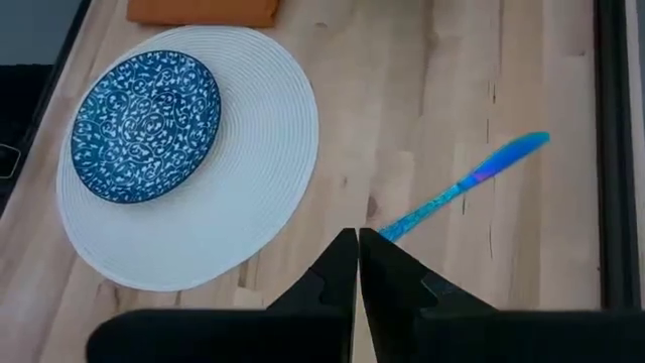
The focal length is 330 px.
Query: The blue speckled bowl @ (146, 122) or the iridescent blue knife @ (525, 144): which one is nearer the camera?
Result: iridescent blue knife
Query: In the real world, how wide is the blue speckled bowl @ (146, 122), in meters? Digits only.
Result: 0.215
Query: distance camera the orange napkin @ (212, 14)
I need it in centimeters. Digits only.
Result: 46.8
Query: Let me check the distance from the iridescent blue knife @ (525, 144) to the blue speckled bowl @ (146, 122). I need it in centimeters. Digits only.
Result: 46.6
